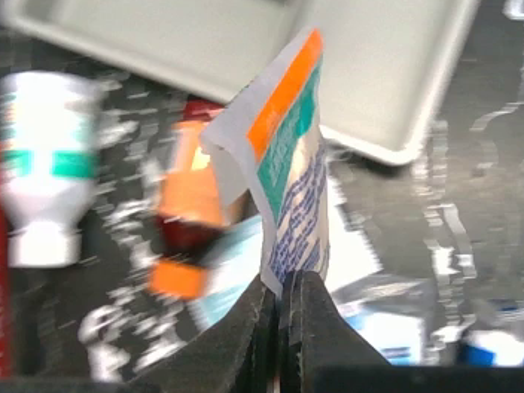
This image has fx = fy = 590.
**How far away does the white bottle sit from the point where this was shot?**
Estimated at 30 centimeters.

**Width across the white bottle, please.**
About 5 centimeters across.

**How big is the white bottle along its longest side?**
Estimated 10 centimeters.

